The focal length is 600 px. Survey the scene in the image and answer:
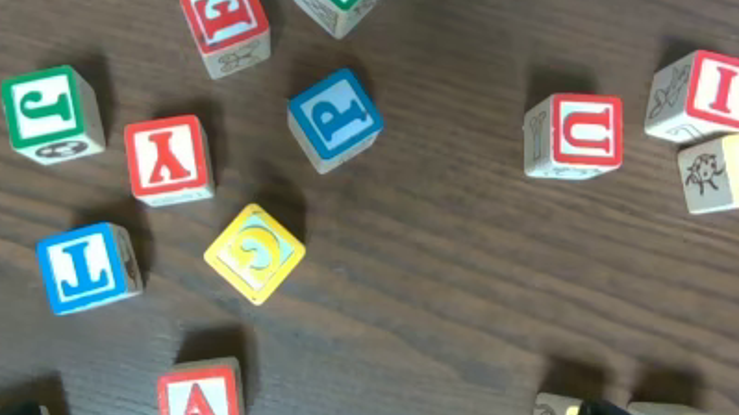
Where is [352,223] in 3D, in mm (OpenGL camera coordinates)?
(-8, -7, -272)

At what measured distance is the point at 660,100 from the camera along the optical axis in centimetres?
29.0

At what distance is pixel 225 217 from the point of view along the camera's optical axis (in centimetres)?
26.4

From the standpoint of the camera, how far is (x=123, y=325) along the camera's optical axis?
252 mm

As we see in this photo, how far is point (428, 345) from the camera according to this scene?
270 millimetres

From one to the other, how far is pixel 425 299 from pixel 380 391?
45 millimetres

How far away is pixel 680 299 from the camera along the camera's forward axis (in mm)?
289

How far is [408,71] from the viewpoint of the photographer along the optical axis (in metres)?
0.285

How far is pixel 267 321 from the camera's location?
26.2 cm

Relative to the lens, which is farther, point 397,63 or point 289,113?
point 397,63

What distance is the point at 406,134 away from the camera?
281 mm

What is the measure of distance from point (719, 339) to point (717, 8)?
158 millimetres

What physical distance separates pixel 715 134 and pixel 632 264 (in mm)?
66

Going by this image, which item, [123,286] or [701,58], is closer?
[123,286]

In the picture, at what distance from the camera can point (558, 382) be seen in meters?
0.277

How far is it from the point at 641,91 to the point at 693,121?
0.035 metres

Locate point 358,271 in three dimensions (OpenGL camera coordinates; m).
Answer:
(-0.006, -0.029, -0.270)

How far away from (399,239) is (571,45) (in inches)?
4.91

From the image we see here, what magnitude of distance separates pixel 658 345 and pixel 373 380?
13.1 cm

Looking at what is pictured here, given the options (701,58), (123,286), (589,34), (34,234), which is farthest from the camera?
(589,34)

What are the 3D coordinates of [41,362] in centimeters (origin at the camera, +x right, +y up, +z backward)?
(-14.2, -6.7, -24.5)

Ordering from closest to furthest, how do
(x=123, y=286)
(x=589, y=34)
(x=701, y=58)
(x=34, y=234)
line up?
(x=123, y=286) < (x=34, y=234) < (x=701, y=58) < (x=589, y=34)

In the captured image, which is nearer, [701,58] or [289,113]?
[289,113]
